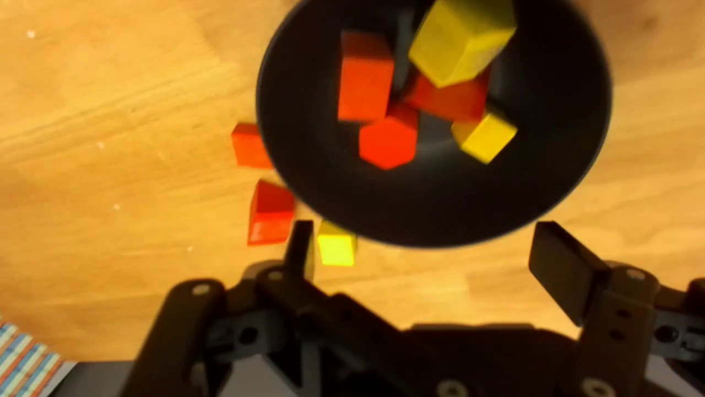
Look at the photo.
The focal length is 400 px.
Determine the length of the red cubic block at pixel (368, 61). It measures roughly 4.9 cm.
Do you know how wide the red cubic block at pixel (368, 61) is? My estimate is 2.8 cm.
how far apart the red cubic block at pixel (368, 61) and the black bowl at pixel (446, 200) It comes to 11.1 cm.
